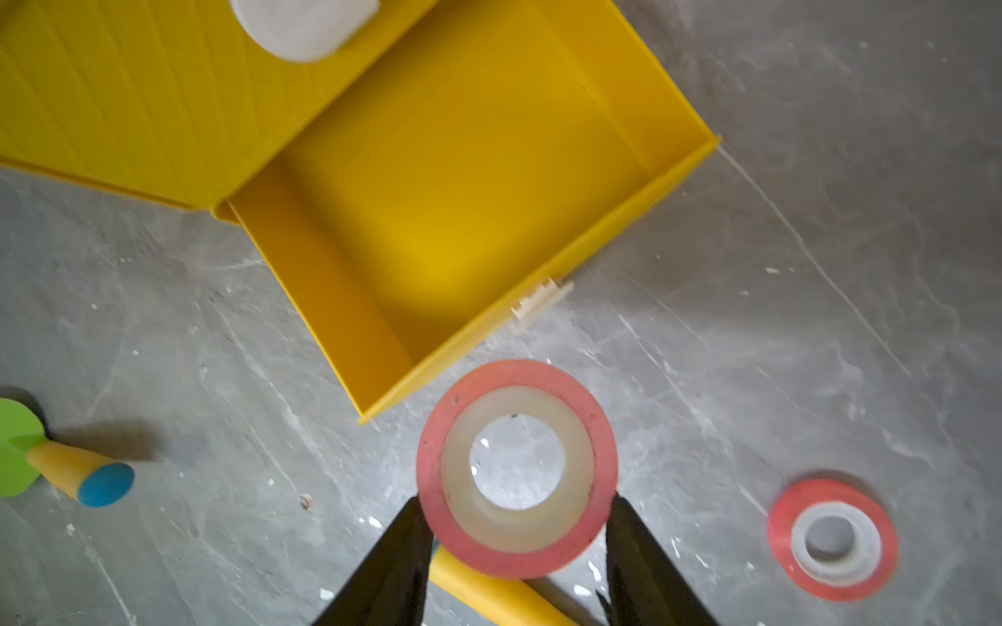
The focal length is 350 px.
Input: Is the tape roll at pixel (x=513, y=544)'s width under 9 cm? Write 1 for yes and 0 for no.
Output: 1
